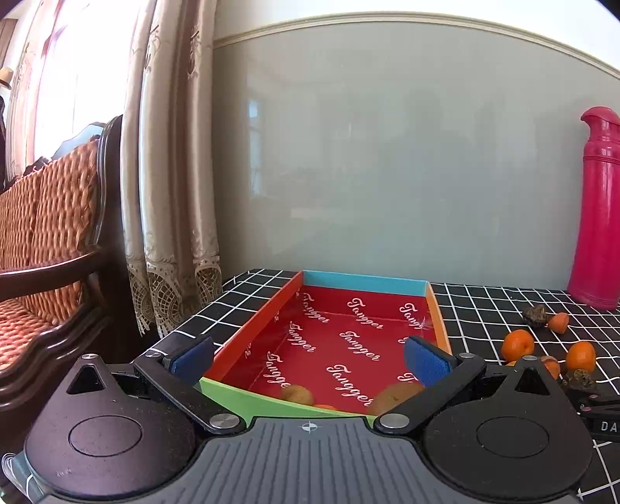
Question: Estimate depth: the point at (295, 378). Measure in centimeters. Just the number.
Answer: 26

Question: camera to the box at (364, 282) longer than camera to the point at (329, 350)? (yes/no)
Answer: Yes

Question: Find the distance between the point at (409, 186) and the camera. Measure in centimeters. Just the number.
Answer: 51

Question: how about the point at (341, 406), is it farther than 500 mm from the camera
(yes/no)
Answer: No

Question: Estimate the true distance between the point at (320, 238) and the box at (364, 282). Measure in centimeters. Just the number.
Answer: 24

